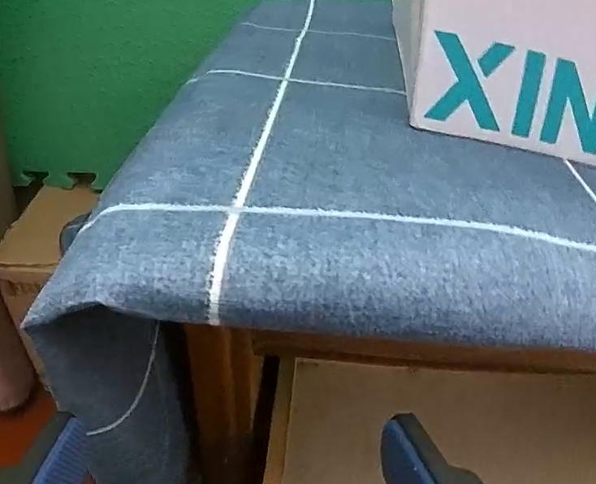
**At what distance from the camera does the spot at pixel [461, 407] appear? Give it in centimetres. Answer in JSON.**
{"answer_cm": 34.7}

**Does the gap between the lens and the spot at pixel [90, 110] exceed 39 centimetres? Answer in JSON.**
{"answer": true}

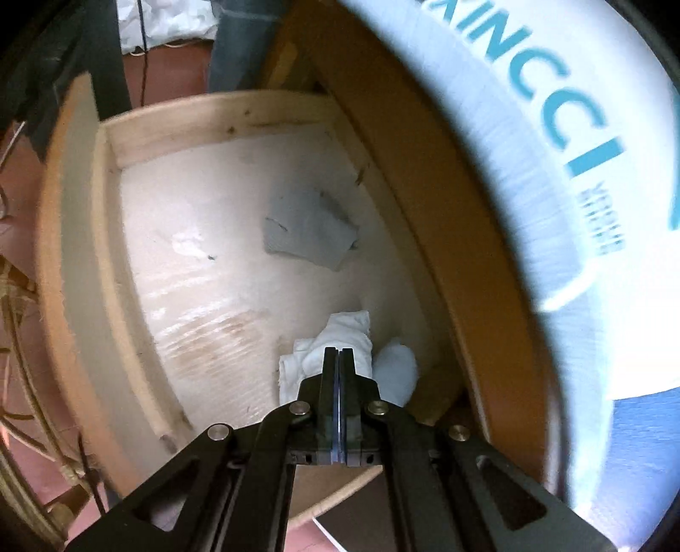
**At what distance from the camera does the spot at pixel [151, 107] appear? Give it in centimetres. Answer in JSON.**
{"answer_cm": 13.2}

**Does the gap between the lens and the spot at pixel [421, 301] exceed 70 centimetres? Answer in JSON.**
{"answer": false}

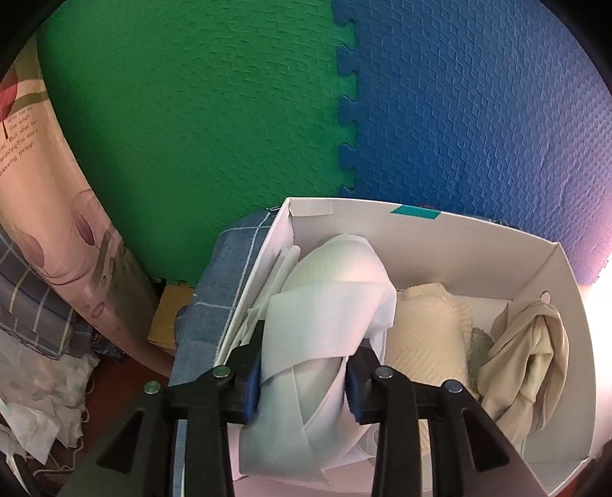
**At what distance from the camera does the spot at pixel [269, 175] appear? Give it in centimetres. Answer in JSON.**
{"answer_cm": 33.7}

**Does the gap between the lens and the spot at pixel [196, 245] exceed 24 centimetres? Answer in JSON.**
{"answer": true}

